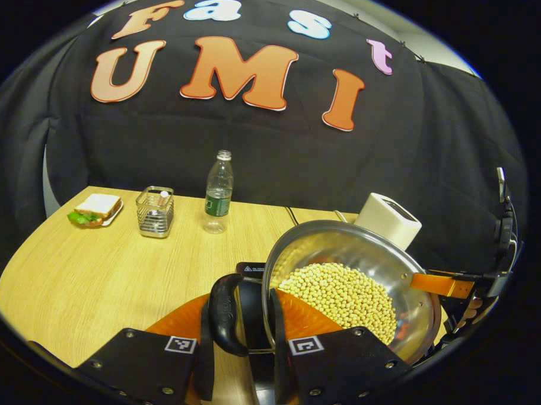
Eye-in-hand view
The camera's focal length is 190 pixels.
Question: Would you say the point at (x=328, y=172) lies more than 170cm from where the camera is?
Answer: No.

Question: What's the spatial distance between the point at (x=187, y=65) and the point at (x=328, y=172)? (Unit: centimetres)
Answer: Approx. 71.6cm.

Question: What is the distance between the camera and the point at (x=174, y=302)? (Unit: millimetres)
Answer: Approx. 249mm.

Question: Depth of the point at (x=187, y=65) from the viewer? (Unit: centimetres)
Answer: Approx. 43.3cm.

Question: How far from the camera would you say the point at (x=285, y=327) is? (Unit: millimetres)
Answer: Approx. 85mm.

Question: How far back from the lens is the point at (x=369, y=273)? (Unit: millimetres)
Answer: Approx. 261mm.

